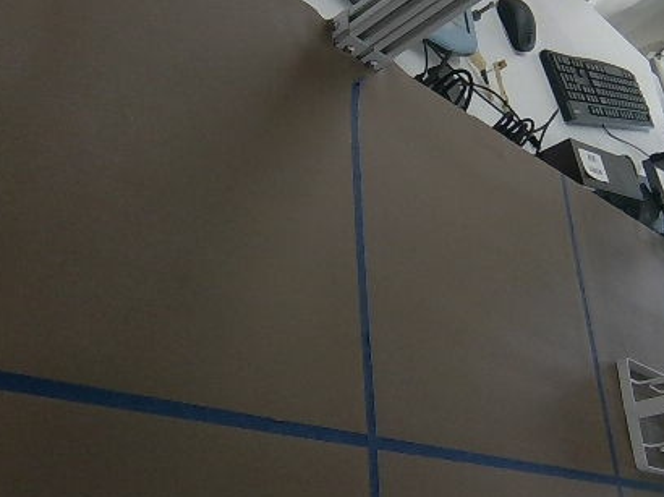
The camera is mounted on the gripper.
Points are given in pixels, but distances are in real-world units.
Question: Length of the straight line joining point 284,157 and point 36,292?
Answer: It's about 24.8 cm.

Question: how far away is point 284,157 from the camera in this shot
Answer: Maybe 62.4 cm.

Question: Depth ordering question: point 117,421 in front of point 302,368 relative to the camera?
Answer: Yes.

